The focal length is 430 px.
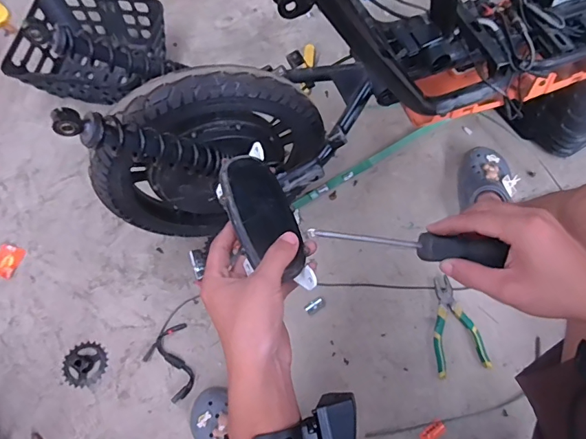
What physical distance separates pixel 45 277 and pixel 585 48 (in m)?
1.184

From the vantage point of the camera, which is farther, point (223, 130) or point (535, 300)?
point (223, 130)

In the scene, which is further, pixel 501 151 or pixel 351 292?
pixel 501 151

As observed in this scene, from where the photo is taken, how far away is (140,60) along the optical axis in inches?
28.15

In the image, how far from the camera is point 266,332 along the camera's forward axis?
0.333 meters

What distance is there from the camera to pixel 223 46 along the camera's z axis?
49.31 inches

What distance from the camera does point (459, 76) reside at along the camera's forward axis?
2.616 ft

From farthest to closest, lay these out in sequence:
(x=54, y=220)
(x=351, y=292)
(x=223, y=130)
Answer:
(x=54, y=220), (x=351, y=292), (x=223, y=130)

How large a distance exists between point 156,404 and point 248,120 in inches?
22.35

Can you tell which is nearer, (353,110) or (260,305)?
(260,305)

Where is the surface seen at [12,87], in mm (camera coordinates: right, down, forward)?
(-725, -340, 1284)

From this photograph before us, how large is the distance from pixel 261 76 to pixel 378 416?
0.628m

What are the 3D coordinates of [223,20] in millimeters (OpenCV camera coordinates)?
(-185, -555, 1301)

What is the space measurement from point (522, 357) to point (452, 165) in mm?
454

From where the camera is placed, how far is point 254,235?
1.286 feet

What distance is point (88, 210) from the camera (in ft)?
3.520

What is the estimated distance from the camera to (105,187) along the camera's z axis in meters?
0.731

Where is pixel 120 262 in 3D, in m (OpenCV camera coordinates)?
(-0.372, 0.099, 1.007)

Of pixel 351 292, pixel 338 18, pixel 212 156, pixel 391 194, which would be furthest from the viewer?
pixel 391 194

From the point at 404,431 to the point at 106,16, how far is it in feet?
4.110

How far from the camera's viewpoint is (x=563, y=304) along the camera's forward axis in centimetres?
29.7

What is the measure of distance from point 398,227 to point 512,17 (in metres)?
0.452

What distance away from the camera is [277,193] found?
41.7 cm
